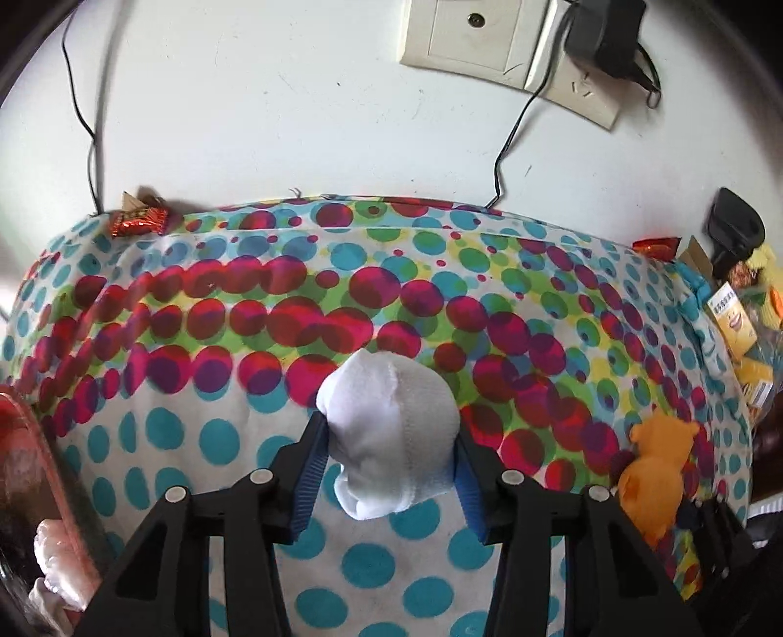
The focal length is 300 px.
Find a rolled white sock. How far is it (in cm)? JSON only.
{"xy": [392, 436], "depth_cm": 9.3}
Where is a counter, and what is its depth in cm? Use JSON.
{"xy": [206, 441], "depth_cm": 12.9}
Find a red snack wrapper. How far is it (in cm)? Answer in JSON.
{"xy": [140, 221], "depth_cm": 18.2}
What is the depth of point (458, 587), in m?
0.106
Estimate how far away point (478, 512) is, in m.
0.069
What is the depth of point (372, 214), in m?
0.215
